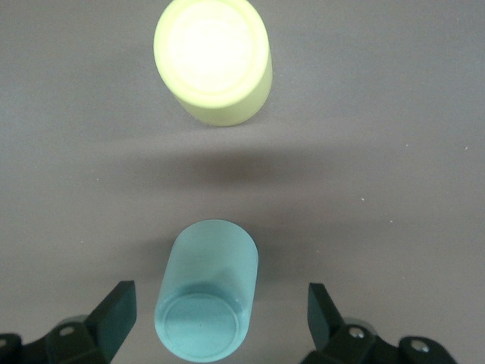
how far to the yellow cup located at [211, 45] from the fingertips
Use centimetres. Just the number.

12.8

